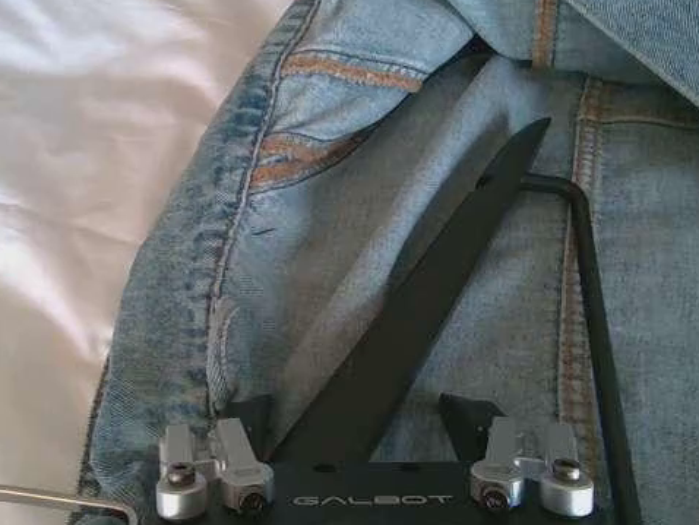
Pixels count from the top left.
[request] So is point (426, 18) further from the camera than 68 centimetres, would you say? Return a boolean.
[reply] False
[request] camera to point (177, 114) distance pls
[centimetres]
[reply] 33.6 centimetres.
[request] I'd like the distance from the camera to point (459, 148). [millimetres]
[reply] 265 millimetres.
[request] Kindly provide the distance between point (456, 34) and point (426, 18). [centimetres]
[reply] 1.8 centimetres.
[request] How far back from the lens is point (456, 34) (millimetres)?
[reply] 299 millimetres.
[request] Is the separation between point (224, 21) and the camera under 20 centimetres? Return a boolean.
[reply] False
